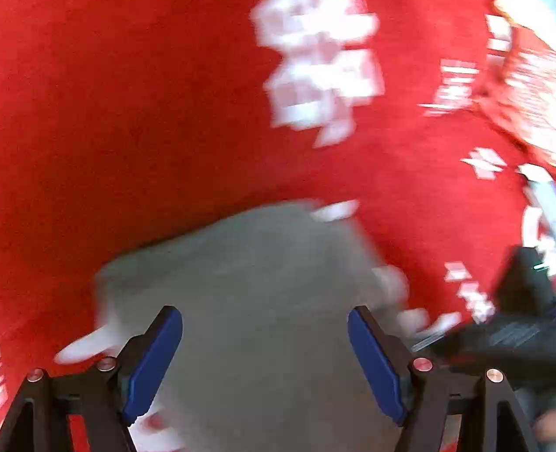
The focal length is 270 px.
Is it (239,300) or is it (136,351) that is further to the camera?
(239,300)

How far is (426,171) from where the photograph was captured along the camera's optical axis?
13.47 inches

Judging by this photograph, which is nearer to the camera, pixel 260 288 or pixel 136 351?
pixel 136 351

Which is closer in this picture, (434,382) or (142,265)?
(434,382)

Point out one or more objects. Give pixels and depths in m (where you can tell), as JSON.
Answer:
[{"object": "red patterned packet", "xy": [551, 113]}, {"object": "garment", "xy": [262, 311], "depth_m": 0.230}, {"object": "red cloth", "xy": [130, 113]}]

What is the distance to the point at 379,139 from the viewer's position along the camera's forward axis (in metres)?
0.34

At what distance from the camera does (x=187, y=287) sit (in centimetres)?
23.7

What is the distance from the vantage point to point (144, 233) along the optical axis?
251 mm

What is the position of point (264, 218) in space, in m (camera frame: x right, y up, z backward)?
(-0.013, 0.007, -0.274)

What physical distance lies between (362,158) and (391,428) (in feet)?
1.00

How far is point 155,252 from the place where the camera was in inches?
9.99

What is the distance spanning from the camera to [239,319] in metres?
0.23

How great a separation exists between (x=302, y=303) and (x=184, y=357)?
0.12 metres

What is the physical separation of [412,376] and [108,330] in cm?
25.9

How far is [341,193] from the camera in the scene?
0.989 ft

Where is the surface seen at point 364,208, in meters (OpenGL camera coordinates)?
(0.097, 0.019, -0.293)

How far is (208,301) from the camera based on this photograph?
0.763 ft

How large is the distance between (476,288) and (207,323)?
305 mm
